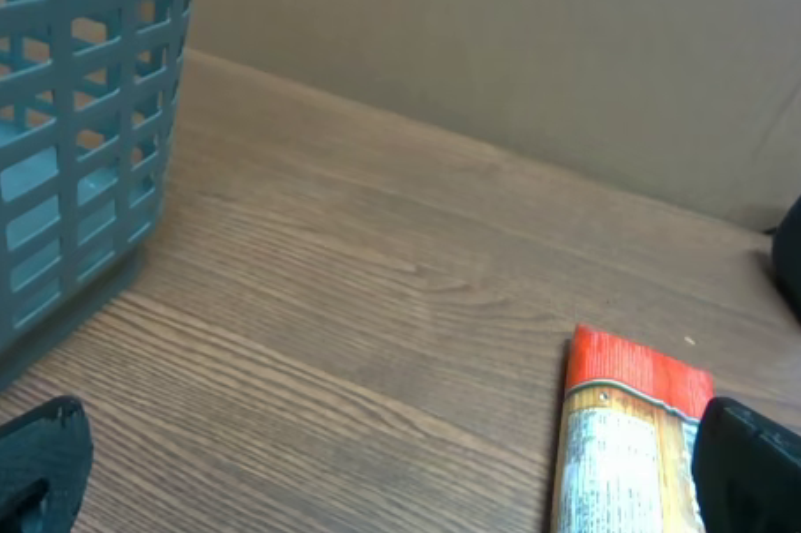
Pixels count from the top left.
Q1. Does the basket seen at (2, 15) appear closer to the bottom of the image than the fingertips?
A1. no

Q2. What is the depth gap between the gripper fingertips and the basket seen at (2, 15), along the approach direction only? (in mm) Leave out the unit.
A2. 112

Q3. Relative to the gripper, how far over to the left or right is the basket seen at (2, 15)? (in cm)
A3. left 11.5

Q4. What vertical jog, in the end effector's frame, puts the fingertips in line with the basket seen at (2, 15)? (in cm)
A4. up 5.4

